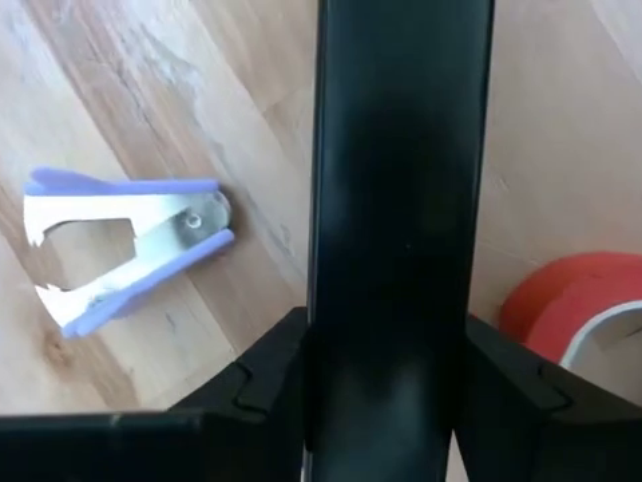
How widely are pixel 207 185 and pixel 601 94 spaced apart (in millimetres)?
116

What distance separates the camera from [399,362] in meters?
0.083

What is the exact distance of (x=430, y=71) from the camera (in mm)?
74

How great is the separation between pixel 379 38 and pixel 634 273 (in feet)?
0.253

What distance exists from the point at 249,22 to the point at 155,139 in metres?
0.047

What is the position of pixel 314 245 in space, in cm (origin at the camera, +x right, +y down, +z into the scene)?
(-0.1, 0.1, 8.1)

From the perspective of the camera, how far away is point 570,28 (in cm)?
12.1

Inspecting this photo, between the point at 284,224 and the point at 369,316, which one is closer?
the point at 369,316

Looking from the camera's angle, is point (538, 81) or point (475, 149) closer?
point (475, 149)

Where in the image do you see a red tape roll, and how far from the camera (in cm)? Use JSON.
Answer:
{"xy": [630, 322], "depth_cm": 12.1}

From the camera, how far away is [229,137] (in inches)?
5.33

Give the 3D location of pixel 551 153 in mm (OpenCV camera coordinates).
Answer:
(66, -25, 123)

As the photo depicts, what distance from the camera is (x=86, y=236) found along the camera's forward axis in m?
0.143

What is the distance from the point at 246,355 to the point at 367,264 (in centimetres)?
2.7

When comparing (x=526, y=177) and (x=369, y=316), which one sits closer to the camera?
(x=369, y=316)

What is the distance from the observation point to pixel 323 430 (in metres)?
0.086

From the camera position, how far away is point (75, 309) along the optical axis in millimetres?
119

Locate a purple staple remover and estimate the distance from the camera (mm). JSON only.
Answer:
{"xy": [178, 236], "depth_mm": 128}

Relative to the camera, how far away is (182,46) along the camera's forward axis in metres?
0.137
